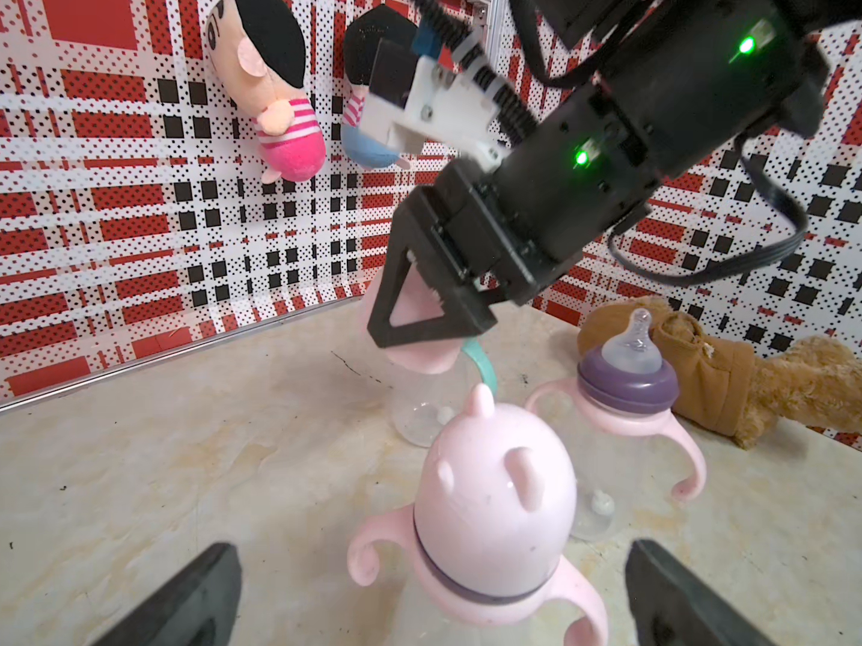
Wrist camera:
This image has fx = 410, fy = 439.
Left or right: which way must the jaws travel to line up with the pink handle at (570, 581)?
right
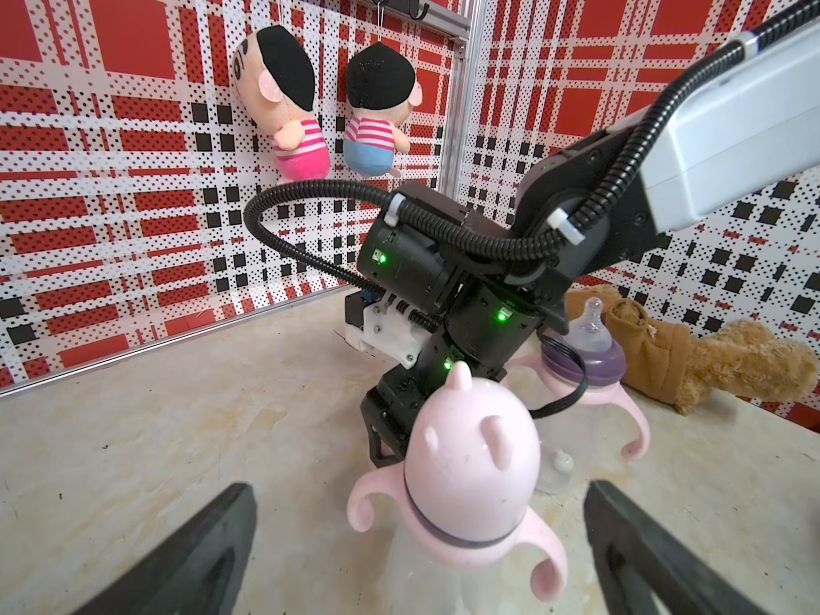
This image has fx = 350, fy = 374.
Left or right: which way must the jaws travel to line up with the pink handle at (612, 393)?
right
